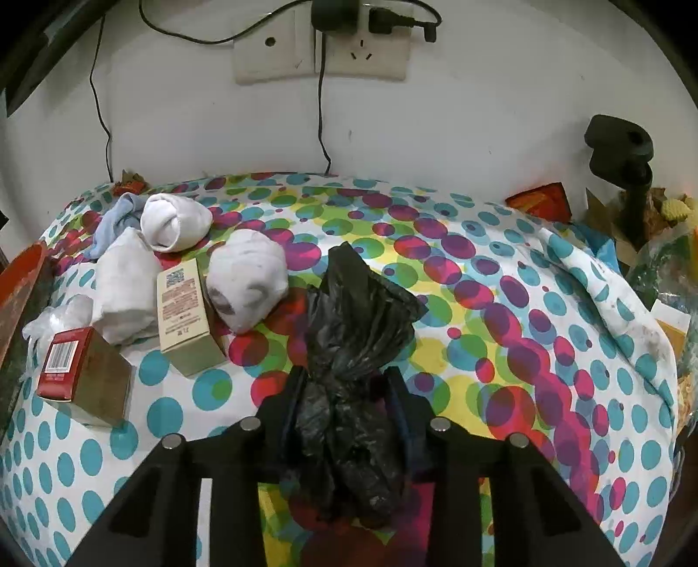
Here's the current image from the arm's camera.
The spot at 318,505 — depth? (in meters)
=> Depth: 0.07 m.
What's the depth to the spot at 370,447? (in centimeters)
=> Estimated at 7 cm.
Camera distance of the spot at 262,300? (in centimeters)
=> Approximately 14 cm.
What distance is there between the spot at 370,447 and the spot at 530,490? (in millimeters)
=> Around 51 mm.
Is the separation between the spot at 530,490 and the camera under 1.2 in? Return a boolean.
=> False
